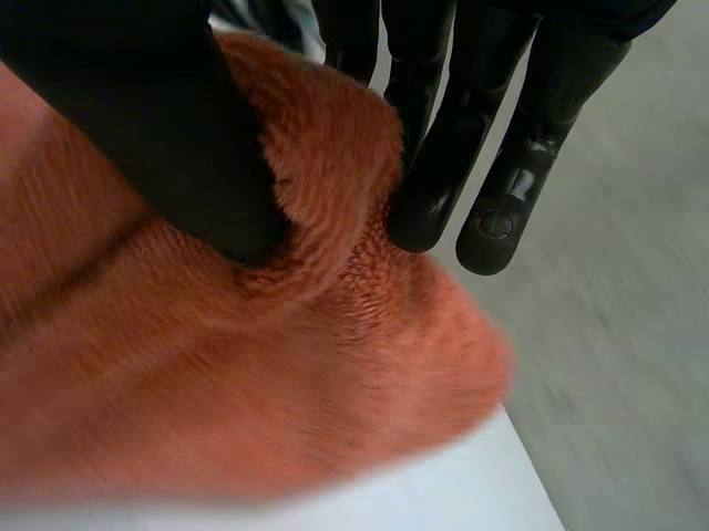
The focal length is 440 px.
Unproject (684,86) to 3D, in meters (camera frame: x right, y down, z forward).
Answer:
(0.423, -0.223, 0.548)

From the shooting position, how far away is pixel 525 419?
0.590 metres

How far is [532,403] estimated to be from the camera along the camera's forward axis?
0.589 meters

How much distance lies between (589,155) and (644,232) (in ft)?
0.415

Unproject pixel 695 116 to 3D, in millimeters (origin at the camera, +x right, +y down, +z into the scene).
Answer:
(428, -181, 538)

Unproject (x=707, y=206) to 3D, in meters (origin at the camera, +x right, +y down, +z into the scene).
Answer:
(0.428, -0.067, 0.519)

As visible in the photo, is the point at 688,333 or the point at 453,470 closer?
the point at 453,470

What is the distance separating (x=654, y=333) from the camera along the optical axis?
0.529 meters

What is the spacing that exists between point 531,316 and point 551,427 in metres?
0.147

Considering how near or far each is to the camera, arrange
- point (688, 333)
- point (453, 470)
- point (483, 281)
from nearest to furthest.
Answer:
point (453, 470) < point (688, 333) < point (483, 281)

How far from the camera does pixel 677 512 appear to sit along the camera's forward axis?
495 millimetres

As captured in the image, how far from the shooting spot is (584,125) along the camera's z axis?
60.3 centimetres

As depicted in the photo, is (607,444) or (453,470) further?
(607,444)

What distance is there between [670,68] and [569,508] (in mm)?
580

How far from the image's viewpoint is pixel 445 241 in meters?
0.686

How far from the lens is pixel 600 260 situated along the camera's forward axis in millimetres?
570

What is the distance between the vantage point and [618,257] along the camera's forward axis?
22.04 inches

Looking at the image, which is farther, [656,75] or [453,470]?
[656,75]

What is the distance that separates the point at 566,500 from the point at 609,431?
10.5 centimetres

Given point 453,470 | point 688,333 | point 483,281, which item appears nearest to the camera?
point 453,470

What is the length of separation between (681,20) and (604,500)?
618 mm

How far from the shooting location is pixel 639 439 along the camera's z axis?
0.521 meters

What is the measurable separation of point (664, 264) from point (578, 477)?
0.287 meters
